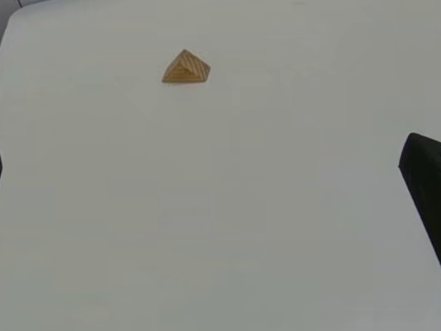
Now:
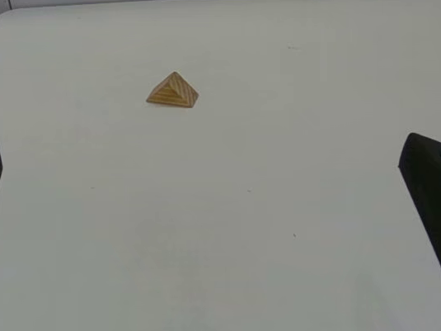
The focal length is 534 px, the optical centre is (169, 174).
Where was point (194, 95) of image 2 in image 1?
[206, 68]
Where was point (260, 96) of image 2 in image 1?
[268, 60]
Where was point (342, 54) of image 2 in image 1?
[346, 2]
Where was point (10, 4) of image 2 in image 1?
[19, 2]
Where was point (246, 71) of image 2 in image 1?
[252, 35]
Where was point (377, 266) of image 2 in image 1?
[394, 213]
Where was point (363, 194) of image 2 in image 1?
[377, 144]
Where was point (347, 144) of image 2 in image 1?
[357, 96]
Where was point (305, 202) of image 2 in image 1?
[321, 161]
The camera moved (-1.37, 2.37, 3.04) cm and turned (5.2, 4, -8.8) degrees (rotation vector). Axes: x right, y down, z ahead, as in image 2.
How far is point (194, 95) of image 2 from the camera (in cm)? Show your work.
Same point in image 1: (206, 68)
Lens distortion: small
Without the rotation = (206, 68) rotated by (-5.2, -4, 8.8) degrees = (180, 122)
Disparity in y = 122 - 95 = 27 px
Pixels from centre = 122 - 174 = -52 px
Depth = (focal length × move down - pixels from centre × move ahead) / disparity = (534 × 2.37 - (-52) × 3.04) / 27 = (1265.58 - (-158.08)) / 27 = 1423.66 / 27 = 52.7 cm
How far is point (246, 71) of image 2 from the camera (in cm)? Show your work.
Same point in image 1: (252, 35)
Lens distortion: small
Without the rotation = (252, 35) rotated by (-5.2, -4, 8.8) degrees = (229, 98)
Disparity in y = 98 - 71 = 27 px
Pixels from centre = 98 - 174 = -76 px
Depth = (focal length × move down - pixels from centre × move ahead) / disparity = (534 × 2.37 - (-76) × 3.04) / 27 = (1265.58 - (-231.04)) / 27 = 1496.62 / 27 = 55.4 cm
